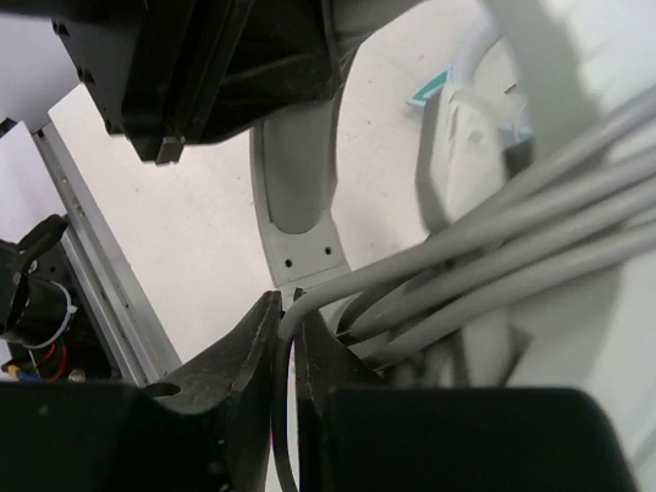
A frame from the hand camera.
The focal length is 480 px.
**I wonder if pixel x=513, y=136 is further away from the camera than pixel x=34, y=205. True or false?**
false

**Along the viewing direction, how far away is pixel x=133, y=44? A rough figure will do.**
around 99mm

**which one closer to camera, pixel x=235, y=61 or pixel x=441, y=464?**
pixel x=441, y=464

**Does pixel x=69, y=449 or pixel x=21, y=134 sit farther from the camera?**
pixel x=21, y=134

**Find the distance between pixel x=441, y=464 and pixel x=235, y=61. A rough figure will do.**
around 126mm

